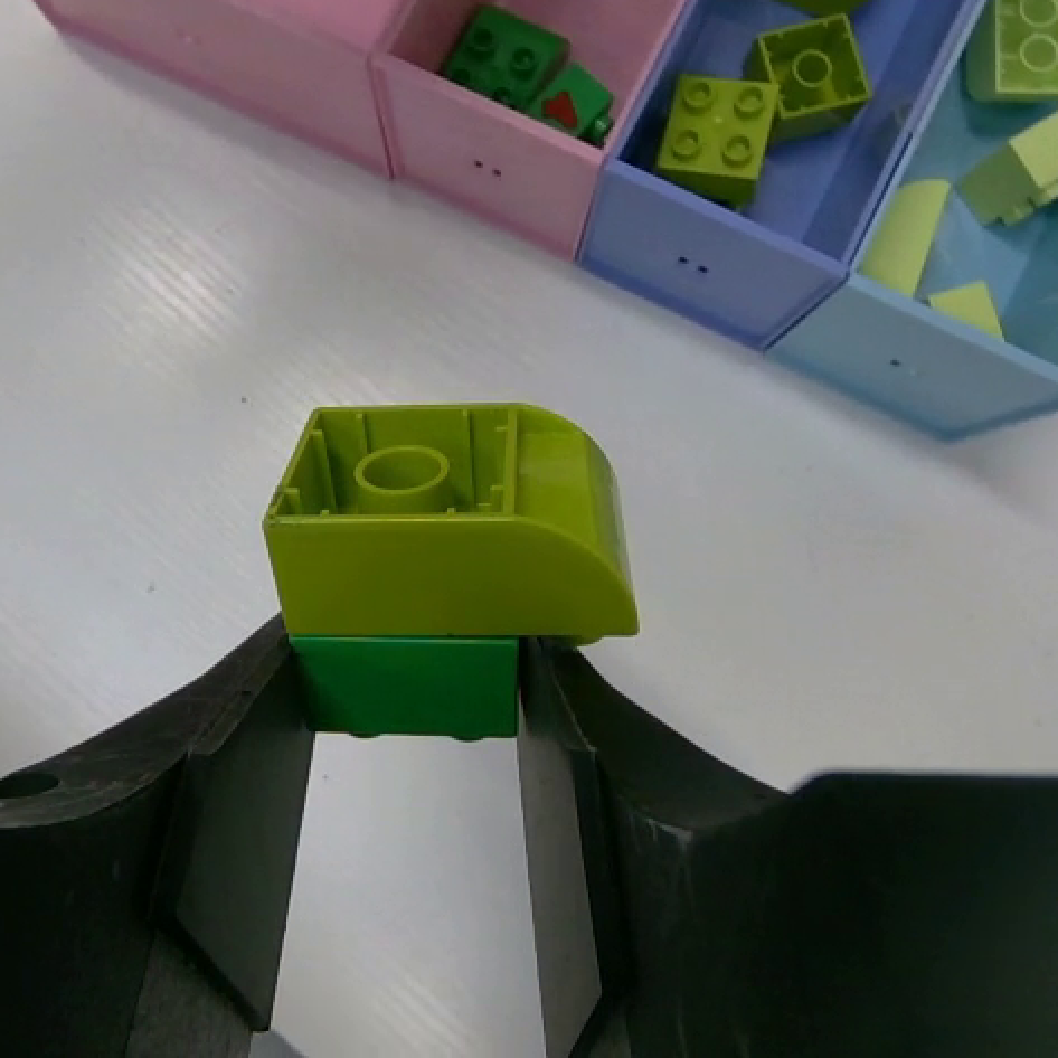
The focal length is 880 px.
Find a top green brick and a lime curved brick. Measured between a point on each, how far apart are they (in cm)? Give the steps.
Top green brick: pixel (506, 57), depth ≈ 30.5 cm
Lime curved brick: pixel (497, 542), depth ≈ 10.9 cm
Difference in the image plane ≈ 16.4 cm
Depth difference = 30.5 - 10.9 = 19.6 cm
Straight-line distance = sqrt(difference in the image plane^2 + depth difference^2) = sqrt(16.4^2 + 19.6^2) = 25.6 cm
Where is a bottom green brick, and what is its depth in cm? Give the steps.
Position in the image: (432, 687)
Opposite edges: (309, 686), (515, 689)
Apparent size = sqrt((515 - 309)^2 + (689 - 686)^2) = 206 px
Physical size ≈ 3.0 cm
Depth = focal length * physical size / apparent size = 880 * 3.0 / 206 = 12.8 cm
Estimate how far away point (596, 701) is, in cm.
10.0
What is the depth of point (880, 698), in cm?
30.1
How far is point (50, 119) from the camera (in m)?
0.332
